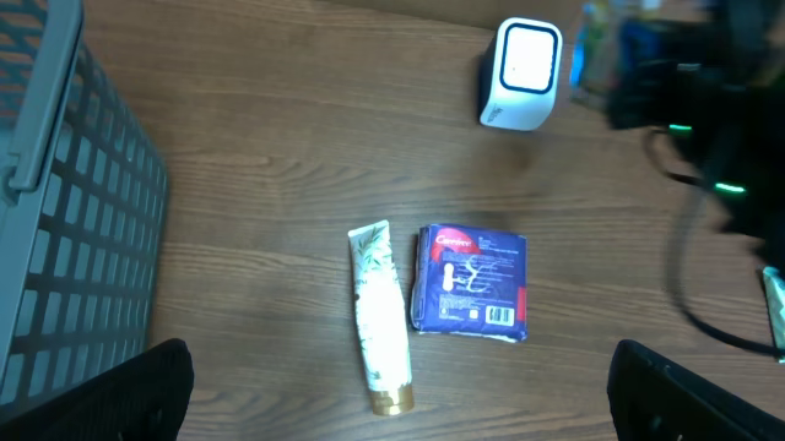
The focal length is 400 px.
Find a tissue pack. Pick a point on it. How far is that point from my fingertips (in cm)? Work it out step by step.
Where the fingertips would meet: pixel (391, 362), depth ≈ 9.5 cm
Tissue pack: pixel (470, 283), depth ≈ 45.3 cm
Forward = object depth − fingertip depth = 45.3 − 9.5 = 35.8 cm
Right of the fingertips ≈ 8.6 cm
Down from the fingertips ≈ 3.7 cm
Straight-line distance = √(forward² + right² + down²) = √(35.8² + 8.6² + 3.7²) = 37.0 cm
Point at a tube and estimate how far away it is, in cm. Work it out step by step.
Position in the image: (380, 312)
Opposite edges: (370, 226), (392, 414)
Size in the image = √((392 − 370)² + (414 − 226)²) = 189 px
Actual size ≈ 20.9 cm
Depth = focal length × actual size ÷ size in the image = 400 × 20.9 ÷ 189 = 44.2 cm
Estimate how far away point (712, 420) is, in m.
0.06
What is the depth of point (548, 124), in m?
0.59
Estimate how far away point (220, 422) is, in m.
0.43
